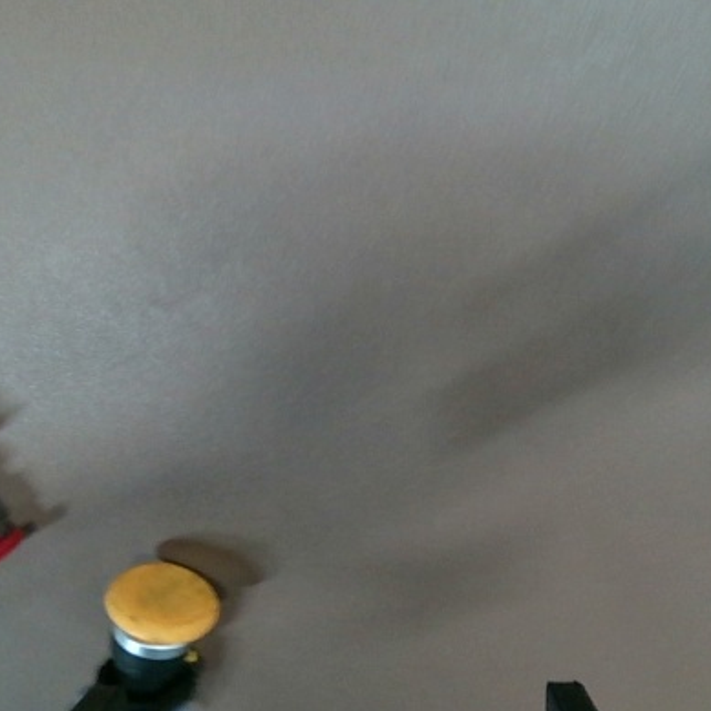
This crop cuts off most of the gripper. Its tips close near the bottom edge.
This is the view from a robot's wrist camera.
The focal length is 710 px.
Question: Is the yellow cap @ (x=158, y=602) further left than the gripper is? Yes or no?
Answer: Yes

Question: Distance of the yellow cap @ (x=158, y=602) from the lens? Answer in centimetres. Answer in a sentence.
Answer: It's roughly 24.2 cm from the lens.

